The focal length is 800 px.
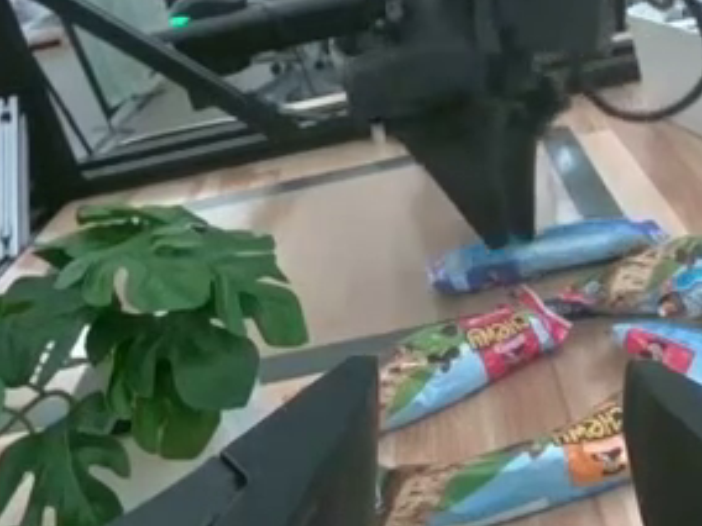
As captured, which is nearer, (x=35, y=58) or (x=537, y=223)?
(x=537, y=223)

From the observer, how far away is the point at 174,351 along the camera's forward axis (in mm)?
258

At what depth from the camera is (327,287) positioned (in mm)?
497

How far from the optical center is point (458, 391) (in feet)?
1.189

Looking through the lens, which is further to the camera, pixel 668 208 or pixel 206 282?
pixel 668 208

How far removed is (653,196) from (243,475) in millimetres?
471

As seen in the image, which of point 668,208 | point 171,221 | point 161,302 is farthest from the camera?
point 668,208

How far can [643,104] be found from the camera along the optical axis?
2.093 ft

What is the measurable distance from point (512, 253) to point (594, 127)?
0.244 m

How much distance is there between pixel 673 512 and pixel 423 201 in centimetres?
49.7

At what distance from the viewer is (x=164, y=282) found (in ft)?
0.836

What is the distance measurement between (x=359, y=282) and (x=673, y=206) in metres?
0.199

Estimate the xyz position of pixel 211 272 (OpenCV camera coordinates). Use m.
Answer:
(-0.044, 0.003, 0.262)

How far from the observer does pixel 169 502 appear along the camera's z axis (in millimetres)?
68

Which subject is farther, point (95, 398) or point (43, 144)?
point (43, 144)

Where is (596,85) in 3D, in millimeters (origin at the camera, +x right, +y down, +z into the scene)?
(222, -160, 702)

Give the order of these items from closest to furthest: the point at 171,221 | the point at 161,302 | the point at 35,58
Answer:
1. the point at 161,302
2. the point at 171,221
3. the point at 35,58

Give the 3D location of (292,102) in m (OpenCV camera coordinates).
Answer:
(-0.052, -0.151, 0.761)

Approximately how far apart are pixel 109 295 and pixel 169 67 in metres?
0.494

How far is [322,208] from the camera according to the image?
61.1cm

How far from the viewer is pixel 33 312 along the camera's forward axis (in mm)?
269

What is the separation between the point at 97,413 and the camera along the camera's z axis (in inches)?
10.32

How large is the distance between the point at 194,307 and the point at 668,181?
1.195ft
